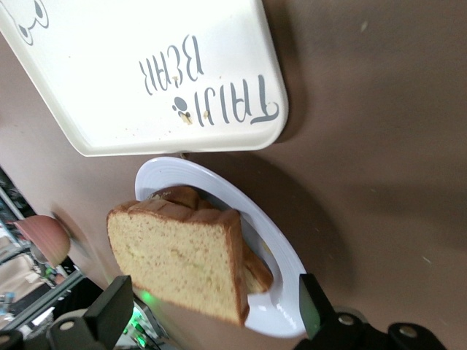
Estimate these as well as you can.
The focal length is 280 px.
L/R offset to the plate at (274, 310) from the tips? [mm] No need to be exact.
51 to the right
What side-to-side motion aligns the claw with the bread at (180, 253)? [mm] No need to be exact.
36 to the left
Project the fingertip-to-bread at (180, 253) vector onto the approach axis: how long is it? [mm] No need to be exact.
80
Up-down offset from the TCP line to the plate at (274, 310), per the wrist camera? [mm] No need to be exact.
84 down
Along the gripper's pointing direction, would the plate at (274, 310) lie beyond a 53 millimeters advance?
yep
